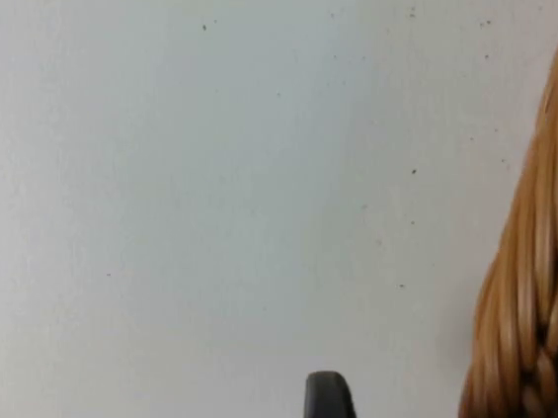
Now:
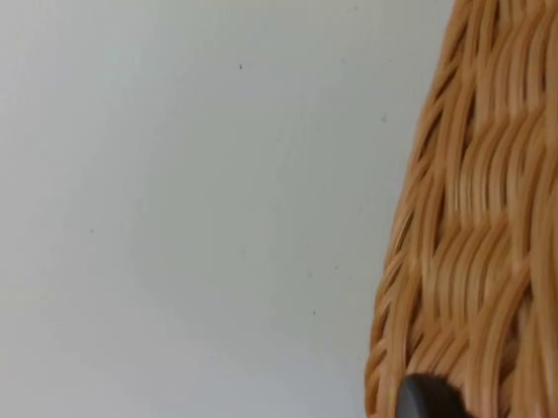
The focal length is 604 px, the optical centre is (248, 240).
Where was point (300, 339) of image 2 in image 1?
[367, 340]
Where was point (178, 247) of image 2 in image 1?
[189, 275]
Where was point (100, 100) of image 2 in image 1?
[51, 140]
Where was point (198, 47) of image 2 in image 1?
[136, 40]
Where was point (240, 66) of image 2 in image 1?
[191, 43]
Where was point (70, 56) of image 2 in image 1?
[5, 104]
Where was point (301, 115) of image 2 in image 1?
[283, 73]
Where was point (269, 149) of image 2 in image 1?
[257, 129]
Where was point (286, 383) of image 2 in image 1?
[367, 395]
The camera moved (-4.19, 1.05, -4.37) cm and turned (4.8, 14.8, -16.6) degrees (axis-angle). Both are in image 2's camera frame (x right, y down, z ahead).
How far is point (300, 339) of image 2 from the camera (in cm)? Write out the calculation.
In image 1: (367, 340)
Lens distortion: small
Corrected for the turn = (367, 340) rotated by (-4.8, -14.8, 16.6) degrees = (171, 399)
Parallax in x = 171 - 300 = -129 px
Pixels from centre = 171 - 248 = -77 px
Depth = (focal length * move right - pixels from centre * move ahead) / parallax = (604 * (-4.19) - (-77) * (-4.37)) / (-129) = (-2530.76 - 336.49) / (-129) = -2867.25 / (-129) = 22.2 cm
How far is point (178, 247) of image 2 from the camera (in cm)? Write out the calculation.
In image 1: (189, 275)
Lens distortion: small
Corrected for the turn = (189, 275) rotated by (-4.8, -14.8, 16.6) degrees = (9, 286)
Parallax in x = 9 - 178 = -169 px
Pixels from centre = 9 - 248 = -239 px
Depth = (focal length * move right - pixels from centre * move ahead) / parallax = (604 * (-4.19) - (-239) * (-4.37)) / (-169) = (-2530.76 - 1044.43) / (-169) = -3575.19 / (-169) = 21.2 cm
